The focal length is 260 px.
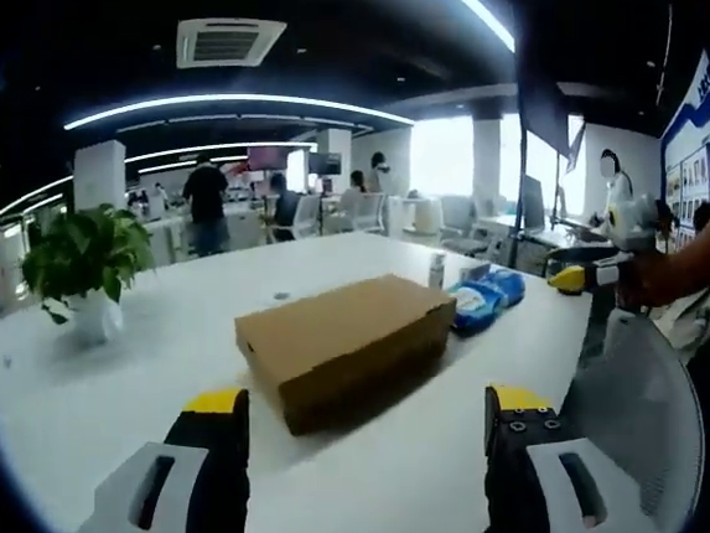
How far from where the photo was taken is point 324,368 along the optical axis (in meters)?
0.257

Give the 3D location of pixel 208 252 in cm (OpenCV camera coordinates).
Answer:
(-161.8, -16.8, 257.3)

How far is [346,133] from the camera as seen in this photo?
6153 mm

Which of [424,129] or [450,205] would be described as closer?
[450,205]

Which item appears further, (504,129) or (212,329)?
(504,129)

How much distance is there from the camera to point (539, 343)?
387 mm

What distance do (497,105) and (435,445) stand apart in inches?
206.09

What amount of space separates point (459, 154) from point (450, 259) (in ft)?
15.358

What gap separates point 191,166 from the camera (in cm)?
520.8

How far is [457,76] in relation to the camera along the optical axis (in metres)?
3.025

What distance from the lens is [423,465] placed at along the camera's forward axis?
0.206m

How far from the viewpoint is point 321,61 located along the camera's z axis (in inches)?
110.25

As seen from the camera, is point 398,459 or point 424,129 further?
point 424,129

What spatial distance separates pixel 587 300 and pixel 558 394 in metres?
0.474

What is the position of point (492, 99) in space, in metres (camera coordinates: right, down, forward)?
(2.364, -2.974, 3.450)

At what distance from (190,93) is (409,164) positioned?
467.1 cm

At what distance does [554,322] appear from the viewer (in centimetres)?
44.9
